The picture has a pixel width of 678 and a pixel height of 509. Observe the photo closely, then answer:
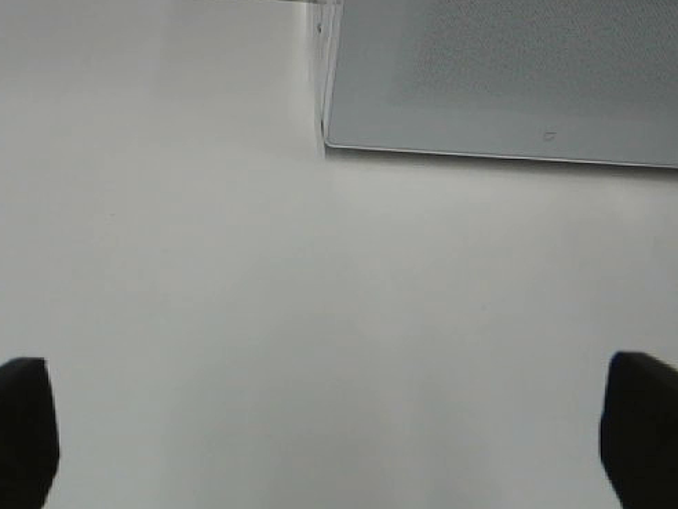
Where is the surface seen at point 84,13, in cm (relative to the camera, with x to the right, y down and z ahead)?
(-23.4, -22.2, 62.1)

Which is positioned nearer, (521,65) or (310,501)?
(310,501)

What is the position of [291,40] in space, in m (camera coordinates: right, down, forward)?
(-0.044, -0.196, 0.618)

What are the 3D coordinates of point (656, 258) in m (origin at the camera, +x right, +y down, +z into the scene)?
(0.221, 0.003, 0.480)

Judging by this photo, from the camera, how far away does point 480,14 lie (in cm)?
41.7

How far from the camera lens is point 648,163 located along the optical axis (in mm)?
520

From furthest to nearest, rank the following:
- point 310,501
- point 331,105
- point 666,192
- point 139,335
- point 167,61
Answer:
1. point 167,61
2. point 666,192
3. point 331,105
4. point 139,335
5. point 310,501

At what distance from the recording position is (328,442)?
1.228ft

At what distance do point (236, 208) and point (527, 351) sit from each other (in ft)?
0.712

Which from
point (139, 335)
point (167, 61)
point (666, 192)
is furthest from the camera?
point (167, 61)

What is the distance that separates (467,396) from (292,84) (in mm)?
310

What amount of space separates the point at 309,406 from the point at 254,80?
0.305 meters

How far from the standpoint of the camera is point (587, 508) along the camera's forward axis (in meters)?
0.362

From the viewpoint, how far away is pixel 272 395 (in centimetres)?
39.0

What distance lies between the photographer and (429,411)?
0.391m

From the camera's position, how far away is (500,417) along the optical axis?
1.287 ft

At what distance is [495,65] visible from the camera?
0.447 metres

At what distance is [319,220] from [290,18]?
0.852 ft

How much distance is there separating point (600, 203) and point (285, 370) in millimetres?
273

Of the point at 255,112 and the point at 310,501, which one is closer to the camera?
the point at 310,501

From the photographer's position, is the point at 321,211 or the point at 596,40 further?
the point at 321,211

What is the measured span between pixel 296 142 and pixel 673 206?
0.288 m

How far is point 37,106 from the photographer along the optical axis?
53.2 cm
